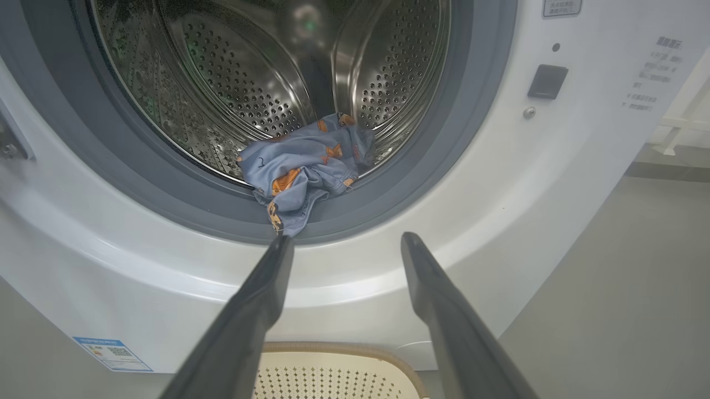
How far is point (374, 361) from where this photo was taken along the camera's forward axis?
0.324 metres

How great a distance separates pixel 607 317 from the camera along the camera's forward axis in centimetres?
52.1

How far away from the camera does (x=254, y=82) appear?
455mm

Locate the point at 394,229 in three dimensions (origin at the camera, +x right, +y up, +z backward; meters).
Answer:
(0.036, -0.032, -0.247)

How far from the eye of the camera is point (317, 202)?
26.1 cm

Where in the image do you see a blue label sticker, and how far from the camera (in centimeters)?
(111, 354), 33.9 centimeters

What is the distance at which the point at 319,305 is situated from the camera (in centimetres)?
28.7

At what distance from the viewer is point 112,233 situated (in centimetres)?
23.0

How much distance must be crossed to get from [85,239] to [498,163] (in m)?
0.350

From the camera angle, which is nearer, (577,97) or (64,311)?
(577,97)

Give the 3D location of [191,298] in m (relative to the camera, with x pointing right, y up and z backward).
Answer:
(-0.163, -0.104, -0.267)

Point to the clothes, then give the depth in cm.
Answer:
(305, 167), 25.3 cm

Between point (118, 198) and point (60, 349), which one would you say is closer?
point (118, 198)

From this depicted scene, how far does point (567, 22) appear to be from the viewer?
15.2cm

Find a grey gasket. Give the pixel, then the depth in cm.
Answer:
(443, 144), 19.7 cm

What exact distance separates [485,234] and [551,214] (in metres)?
0.054

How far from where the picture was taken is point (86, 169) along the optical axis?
0.193 m

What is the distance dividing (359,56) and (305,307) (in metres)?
0.381

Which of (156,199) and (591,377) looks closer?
(156,199)

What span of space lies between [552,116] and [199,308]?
360 mm
